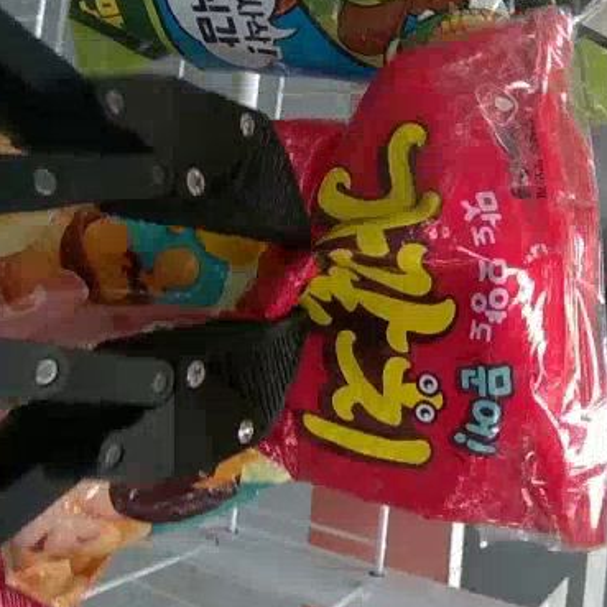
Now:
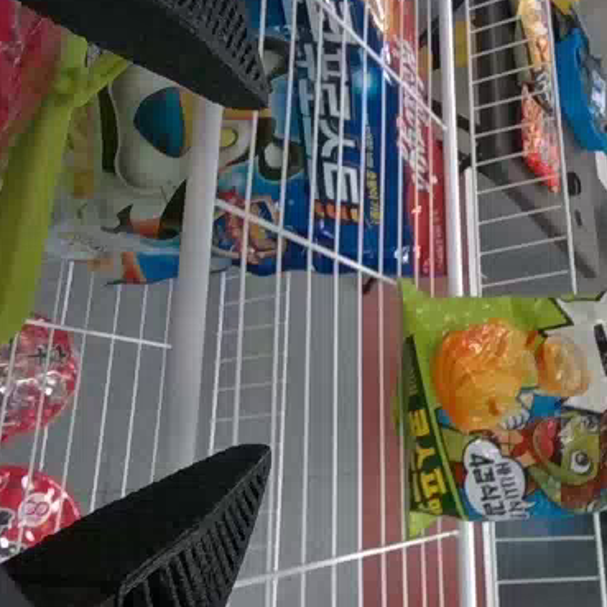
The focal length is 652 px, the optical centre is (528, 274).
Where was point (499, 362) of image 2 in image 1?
out of view
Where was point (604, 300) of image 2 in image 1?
out of view
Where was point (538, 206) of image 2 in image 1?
out of view
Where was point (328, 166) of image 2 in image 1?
out of view
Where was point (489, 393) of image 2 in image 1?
out of view
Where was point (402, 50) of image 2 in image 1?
out of view
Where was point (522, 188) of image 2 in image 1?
out of view
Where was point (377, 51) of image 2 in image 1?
out of view
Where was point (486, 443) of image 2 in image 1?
out of view
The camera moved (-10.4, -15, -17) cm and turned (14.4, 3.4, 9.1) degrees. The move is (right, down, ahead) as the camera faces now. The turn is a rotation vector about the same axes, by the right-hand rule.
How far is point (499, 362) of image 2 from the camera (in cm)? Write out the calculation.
Match in image 1: out of view, so can't triangulate
Depth ≈ 40.5 cm
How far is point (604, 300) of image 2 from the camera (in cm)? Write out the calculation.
Match in image 1: out of view, so can't triangulate
Depth ≈ 43.2 cm
